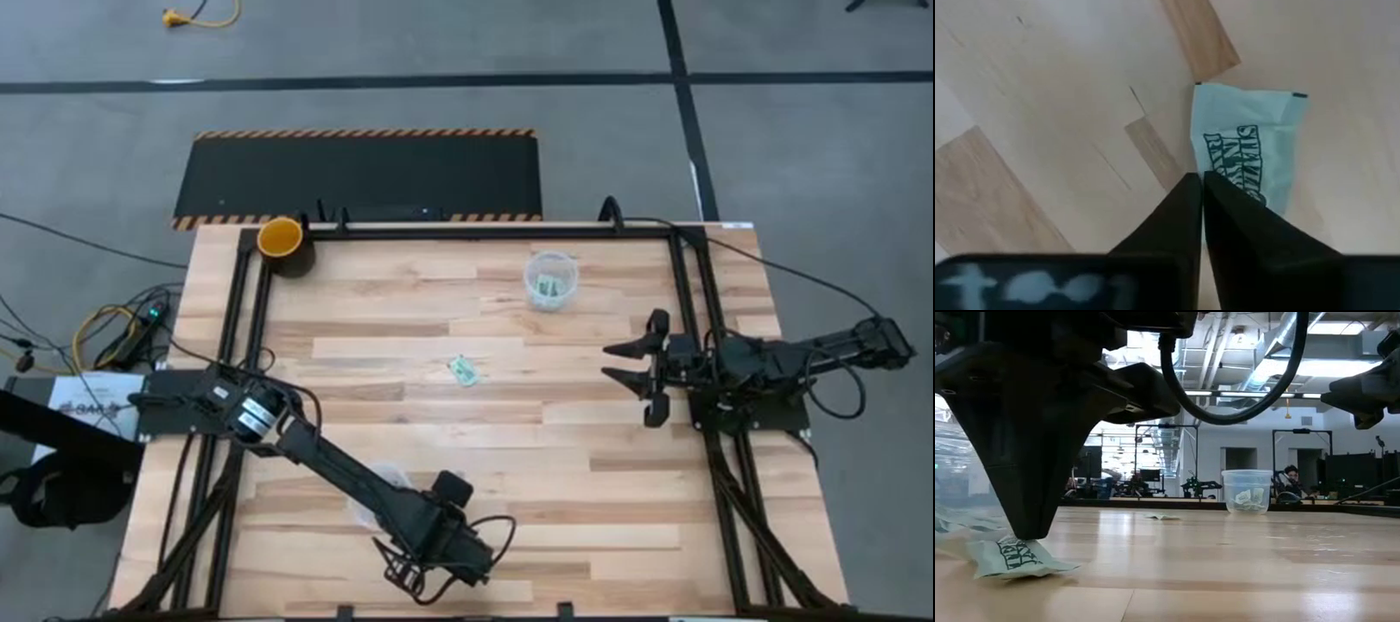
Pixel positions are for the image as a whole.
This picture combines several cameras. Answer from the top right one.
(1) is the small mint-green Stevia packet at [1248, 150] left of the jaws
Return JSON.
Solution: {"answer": false}
